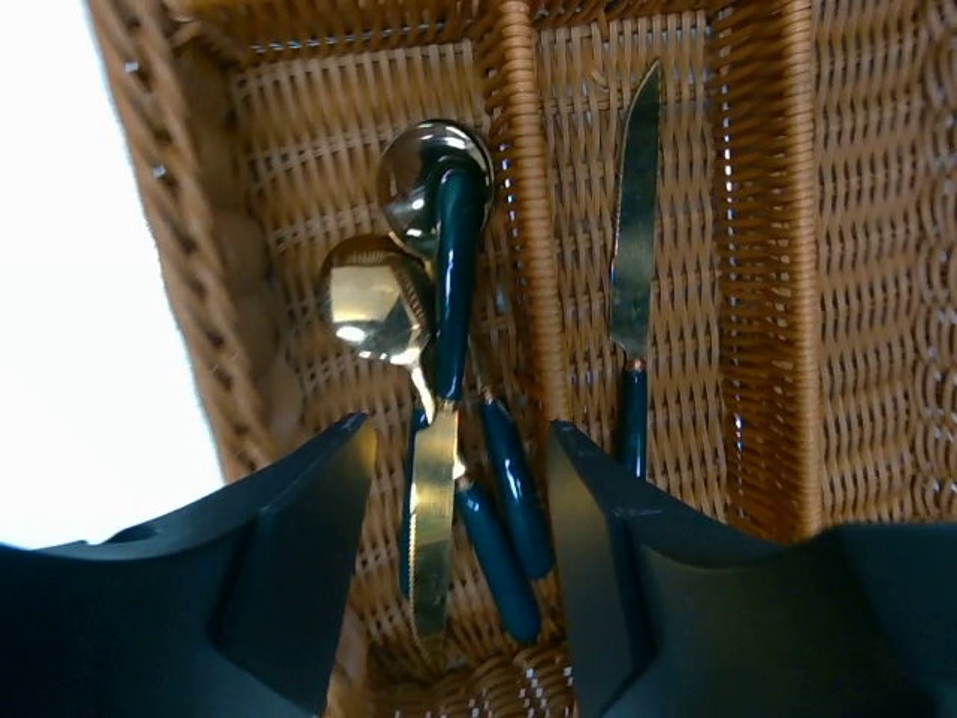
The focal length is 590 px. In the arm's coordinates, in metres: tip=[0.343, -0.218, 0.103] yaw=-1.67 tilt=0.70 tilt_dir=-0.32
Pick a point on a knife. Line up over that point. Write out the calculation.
Knife: pixel (633, 268)
Going straight down, the gripper lands at: (428, 370)
Error right in the image: about 0.081 m
Error up in the image: about 0.038 m
Image right, in the arm's axes = (cos(yaw), sin(yaw)) = (cos(-1.67), sin(-1.67)) = (-0.099, -0.995)
Image up, in the arm's axes = (-sin(yaw), cos(yaw)) = (0.995, -0.099)
Move = error right * image right + error up * image up = 0.081 * (-0.099, -0.995) + 0.038 * (0.995, -0.099) = (0.030, -0.084) m
Target = tip + move = (0.343, -0.218) + (0.030, -0.084) = (0.373, -0.302) m
Distance to move = sqrt(0.030^2 + (-0.084)^2) = 0.089 m
Already lined up (within 0.02 m)? 0.089 >= 0.02, so no
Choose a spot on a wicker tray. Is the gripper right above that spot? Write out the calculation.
Wicker tray: pixel (805, 350)
Going straight down, the gripper lands at: (428, 370)
Error right in the image: about 0.122 m
Error up in the image: about 0.012 m
Image right, in the arm's axes = (cos(yaw), sin(yaw)) = (cos(-1.67), sin(-1.67)) = (-0.099, -0.995)
Image up, in the arm's axes = (-sin(yaw), cos(yaw)) = (0.995, -0.099)
Move = error right * image right + error up * image up = 0.122 * (-0.099, -0.995) + 0.012 * (0.995, -0.099) = (0.000, -0.123) m
Target = tip + move = (0.343, -0.218) + (0.000, -0.123) = (0.343, -0.341) m
Distance to move = sqrt(0.000^2 + (-0.123)^2) = 0.123 m
Lined up (within 0.02 m)? 0.123 >= 0.02, so no
